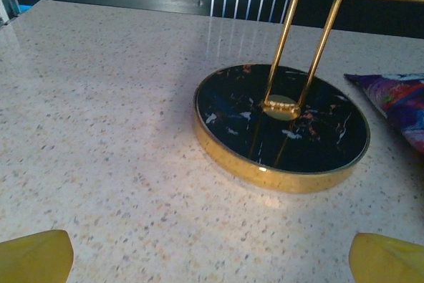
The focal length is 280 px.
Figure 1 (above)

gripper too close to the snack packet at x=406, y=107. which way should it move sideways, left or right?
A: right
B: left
B
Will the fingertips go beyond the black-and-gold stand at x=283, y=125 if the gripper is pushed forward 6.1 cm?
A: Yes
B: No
B
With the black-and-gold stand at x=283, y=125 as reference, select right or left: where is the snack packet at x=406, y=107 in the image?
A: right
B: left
A
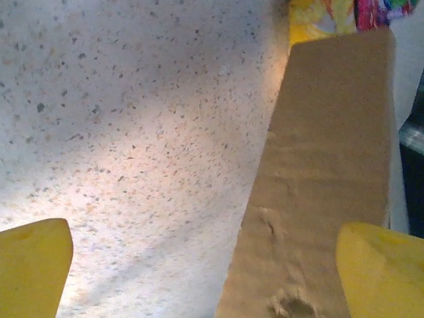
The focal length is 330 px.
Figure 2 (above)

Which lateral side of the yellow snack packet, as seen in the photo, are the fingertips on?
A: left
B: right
A
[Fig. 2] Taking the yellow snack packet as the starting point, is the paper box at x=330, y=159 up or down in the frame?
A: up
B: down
B
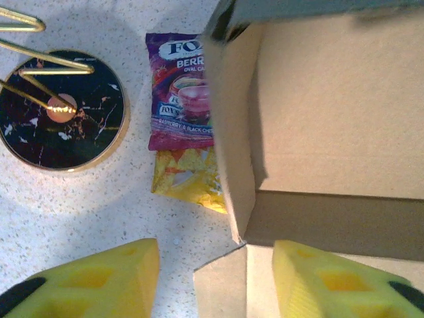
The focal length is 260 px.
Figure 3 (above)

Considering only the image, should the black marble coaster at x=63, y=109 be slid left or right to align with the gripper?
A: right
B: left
A
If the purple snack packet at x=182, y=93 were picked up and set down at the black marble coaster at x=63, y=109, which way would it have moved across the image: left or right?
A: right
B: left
B
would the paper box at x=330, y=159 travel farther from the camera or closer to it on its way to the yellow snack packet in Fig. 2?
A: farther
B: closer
A
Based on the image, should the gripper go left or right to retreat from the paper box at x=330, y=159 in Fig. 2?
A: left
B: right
A
